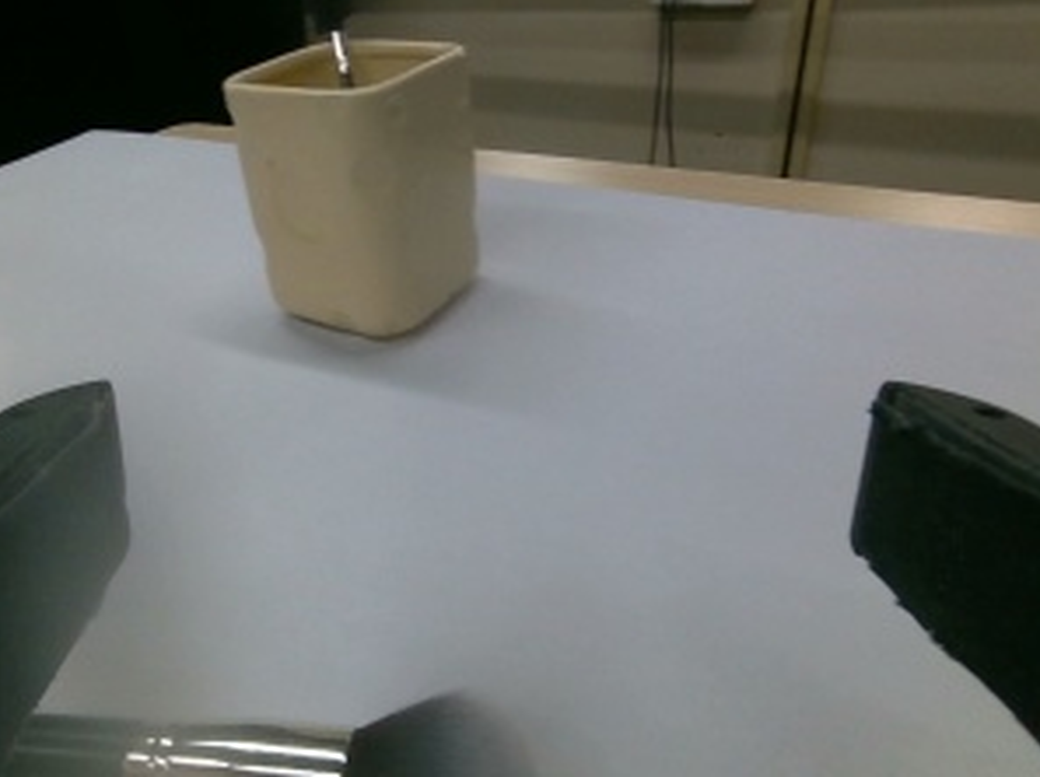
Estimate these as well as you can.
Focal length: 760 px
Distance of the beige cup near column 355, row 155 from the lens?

About 28.1 cm from the camera.

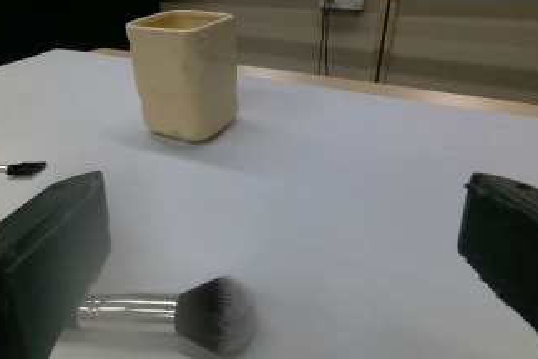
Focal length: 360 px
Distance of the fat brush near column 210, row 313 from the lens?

About 16.9 cm from the camera.

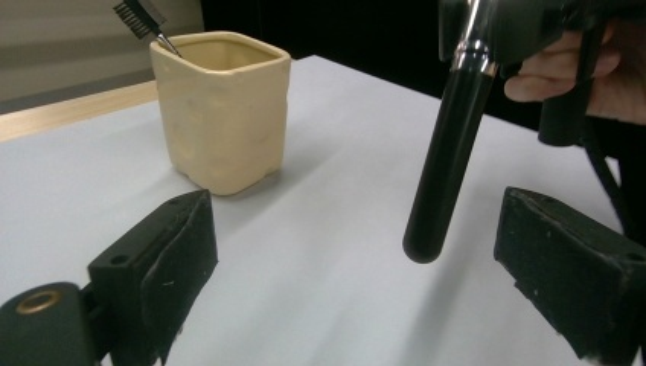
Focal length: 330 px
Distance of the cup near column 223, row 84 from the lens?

About 21.5 cm from the camera.

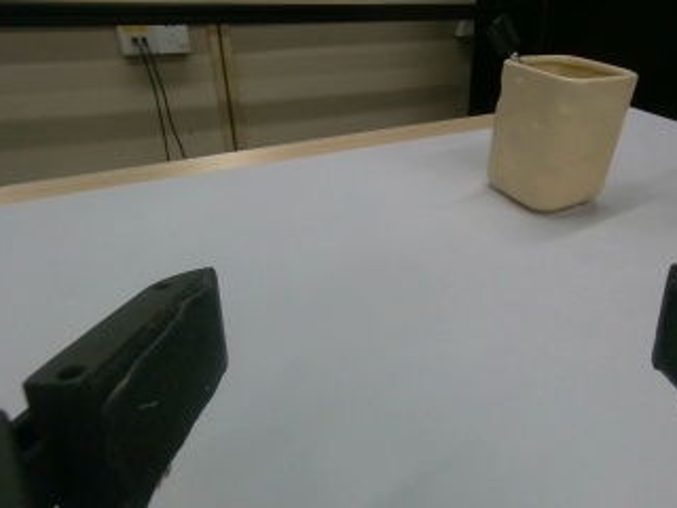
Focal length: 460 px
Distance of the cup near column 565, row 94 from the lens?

About 32.4 cm from the camera.

